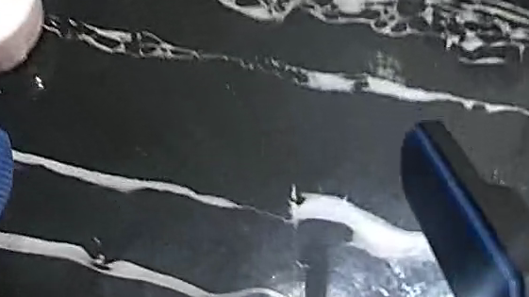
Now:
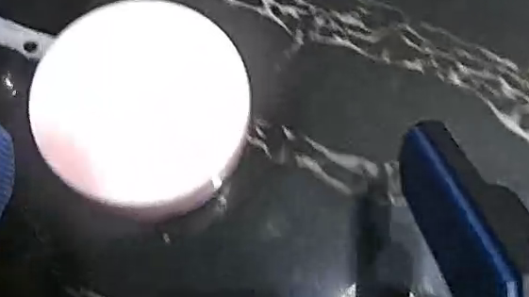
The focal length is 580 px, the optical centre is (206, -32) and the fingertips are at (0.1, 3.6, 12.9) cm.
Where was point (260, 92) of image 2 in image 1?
[52, 0]
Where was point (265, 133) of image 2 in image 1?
[57, 23]
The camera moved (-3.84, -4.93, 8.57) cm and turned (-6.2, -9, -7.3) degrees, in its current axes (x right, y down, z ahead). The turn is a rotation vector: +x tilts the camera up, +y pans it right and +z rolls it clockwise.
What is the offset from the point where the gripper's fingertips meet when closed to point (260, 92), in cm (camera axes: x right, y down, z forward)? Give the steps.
Same point in image 1: (52, 0)
Lens distortion: small
Corrected for the turn = (52, 0) rotated by (6.2, 9, 7.3) degrees = (147, -76)
Shift in y = -76 - 92 = -168 px
Pixels from centre = -76 - (-32) = -44 px
Depth = (focal length * move down - pixels from centre * move ahead) / shift = (580 * (-4.93) - (-44) * 8.57) / (-168) = (-2859.4 - (-377.08)) / (-168) = -2482.32 / (-168) = 14.8 cm
Right of the camera = (x - centre x) * depth / focal length = (260 - 206) * 14.8 / 580 = 1.4 cm
Down from the camera = (y - centre y) * depth / focal length = (92 - (-32)) * 14.8 / 580 = 3.2 cm
From the fingertips = (right, down, depth) - fingertips = (1.4, 3.2, 14.8) - (0.1, 3.6, 12.9) = (1.3, -0.4, 1.9) cm
If I closed now, would that point be between the fingertips? no
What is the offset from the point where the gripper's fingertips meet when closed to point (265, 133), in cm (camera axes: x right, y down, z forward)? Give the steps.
Same point in image 1: (57, 23)
Lens distortion: small
Corrected for the turn = (57, 23) rotated by (6.2, 9, 7.3) degrees = (150, -54)
Shift in y = -54 - 133 = -187 px
Pixels from centre = -54 - (-32) = -22 px
Depth = (focal length * move down - pixels from centre * move ahead) / shift = (580 * (-4.93) - (-22) * 8.57) / (-187) = (-2859.4 - (-188.54)) / (-187) = -2670.86 / (-187) = 14.3 cm
Right of the camera = (x - centre x) * depth / focal length = (265 - 206) * 14.3 / 580 = 1.5 cm
Down from the camera = (y - centre y) * depth / focal length = (133 - (-32)) * 14.3 / 580 = 4.1 cm
From the fingertips = (right, down, depth) - fingertips = (1.5, 4.1, 14.3) - (0.1, 3.6, 12.9) = (1.4, 0.5, 1.4) cm
If I closed now, would that point be between the fingertips? maybe
